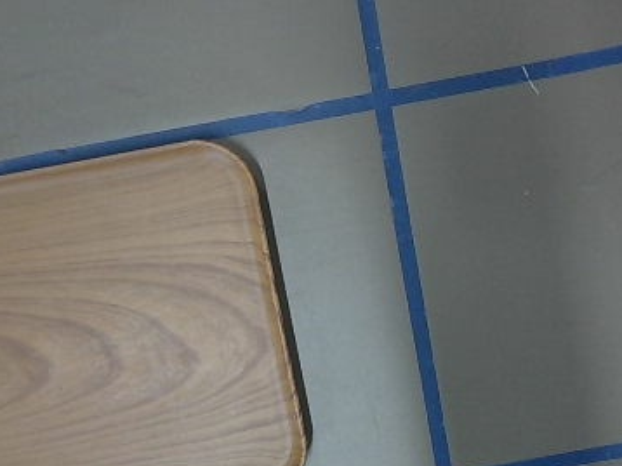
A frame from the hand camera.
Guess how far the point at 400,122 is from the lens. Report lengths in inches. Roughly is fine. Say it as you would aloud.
nineteen inches
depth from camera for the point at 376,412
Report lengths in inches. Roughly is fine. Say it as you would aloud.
twenty inches
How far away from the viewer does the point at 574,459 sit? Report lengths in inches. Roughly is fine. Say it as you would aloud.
nineteen inches
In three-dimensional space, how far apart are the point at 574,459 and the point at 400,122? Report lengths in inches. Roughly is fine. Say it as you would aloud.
nine inches
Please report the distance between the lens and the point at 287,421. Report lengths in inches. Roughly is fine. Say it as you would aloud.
twenty inches
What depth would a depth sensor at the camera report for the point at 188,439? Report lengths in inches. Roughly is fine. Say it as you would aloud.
twenty inches
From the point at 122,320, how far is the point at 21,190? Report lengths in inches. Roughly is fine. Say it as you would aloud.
four inches
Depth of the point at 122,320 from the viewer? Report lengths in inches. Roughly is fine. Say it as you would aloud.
twenty inches
